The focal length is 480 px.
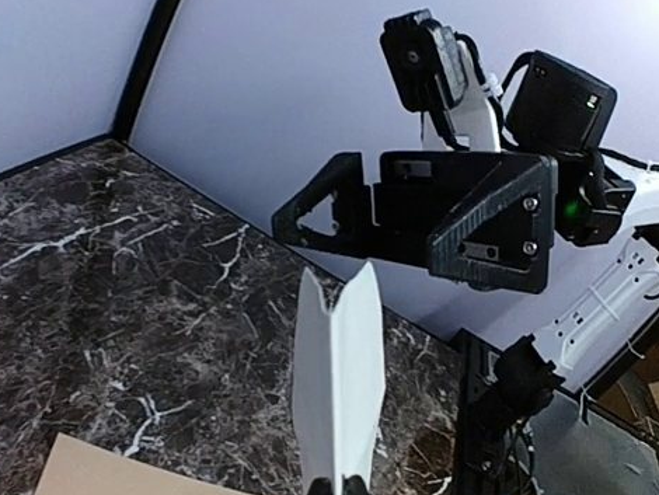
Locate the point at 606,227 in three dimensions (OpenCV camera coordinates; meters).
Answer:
(0.211, -0.014, 0.326)

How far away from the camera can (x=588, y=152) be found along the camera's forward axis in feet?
1.030

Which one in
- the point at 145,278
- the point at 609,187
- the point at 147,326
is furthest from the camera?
the point at 145,278

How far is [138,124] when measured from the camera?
0.843m

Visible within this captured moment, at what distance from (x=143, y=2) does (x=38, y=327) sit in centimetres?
54.4

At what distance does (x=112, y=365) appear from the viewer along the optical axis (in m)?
0.440

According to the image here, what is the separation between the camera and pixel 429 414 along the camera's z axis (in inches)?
23.96

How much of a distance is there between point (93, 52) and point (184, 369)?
0.502 m

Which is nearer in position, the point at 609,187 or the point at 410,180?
the point at 410,180

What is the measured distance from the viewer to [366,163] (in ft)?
2.468

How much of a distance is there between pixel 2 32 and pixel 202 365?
1.518 feet

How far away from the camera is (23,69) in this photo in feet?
1.687

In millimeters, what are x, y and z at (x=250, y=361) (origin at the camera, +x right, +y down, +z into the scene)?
(-91, 131, 540)

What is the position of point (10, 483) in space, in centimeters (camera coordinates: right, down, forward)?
(-25.2, 18.8, 29.2)

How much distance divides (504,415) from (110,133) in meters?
0.811

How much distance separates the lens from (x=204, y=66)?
76.5cm

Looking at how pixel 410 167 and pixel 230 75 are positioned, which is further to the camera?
pixel 230 75

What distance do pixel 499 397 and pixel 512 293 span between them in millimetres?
241

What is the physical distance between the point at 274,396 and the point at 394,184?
0.316 m

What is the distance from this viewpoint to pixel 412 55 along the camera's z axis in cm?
23.5

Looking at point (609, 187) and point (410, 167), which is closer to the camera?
point (410, 167)

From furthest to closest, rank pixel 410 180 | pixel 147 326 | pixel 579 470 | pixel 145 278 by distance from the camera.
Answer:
pixel 579 470
pixel 145 278
pixel 147 326
pixel 410 180

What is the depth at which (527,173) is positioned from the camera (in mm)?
203
